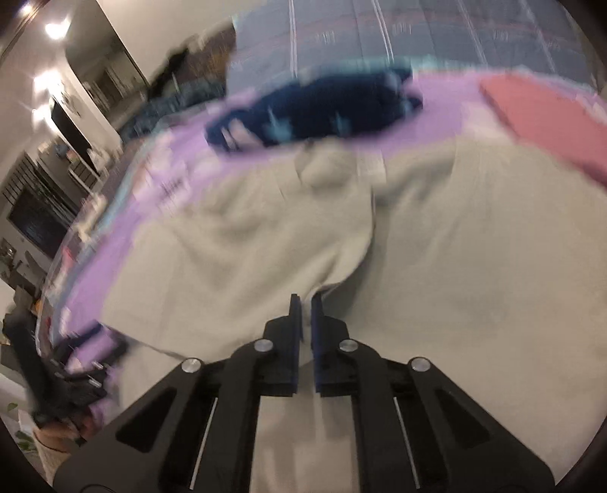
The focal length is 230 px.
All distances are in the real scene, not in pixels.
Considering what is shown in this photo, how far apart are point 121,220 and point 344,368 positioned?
0.62 metres

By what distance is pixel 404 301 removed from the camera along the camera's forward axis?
0.12 meters

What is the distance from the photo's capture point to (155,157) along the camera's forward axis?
0.53m

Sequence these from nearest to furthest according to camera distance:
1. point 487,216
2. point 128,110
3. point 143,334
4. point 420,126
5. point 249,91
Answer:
1. point 487,216
2. point 143,334
3. point 420,126
4. point 249,91
5. point 128,110

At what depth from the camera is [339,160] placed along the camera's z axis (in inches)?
7.19

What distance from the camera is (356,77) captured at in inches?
7.88

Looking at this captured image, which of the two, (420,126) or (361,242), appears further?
(420,126)

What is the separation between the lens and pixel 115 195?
1.810 ft

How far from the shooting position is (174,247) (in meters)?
0.22

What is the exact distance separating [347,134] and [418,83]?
14.06 inches

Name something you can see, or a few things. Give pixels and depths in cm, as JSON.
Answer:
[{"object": "grey garment", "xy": [247, 258], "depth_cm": 18.0}]

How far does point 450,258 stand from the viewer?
12.1cm

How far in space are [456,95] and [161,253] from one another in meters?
0.48

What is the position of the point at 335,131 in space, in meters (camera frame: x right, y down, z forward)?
(0.034, -0.118, 0.230)

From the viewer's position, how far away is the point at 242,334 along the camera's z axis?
140 mm

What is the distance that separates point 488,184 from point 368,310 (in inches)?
5.02

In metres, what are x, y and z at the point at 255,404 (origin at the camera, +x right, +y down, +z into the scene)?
(-0.014, 0.046, 0.054)

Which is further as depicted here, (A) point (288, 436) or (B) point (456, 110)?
(B) point (456, 110)
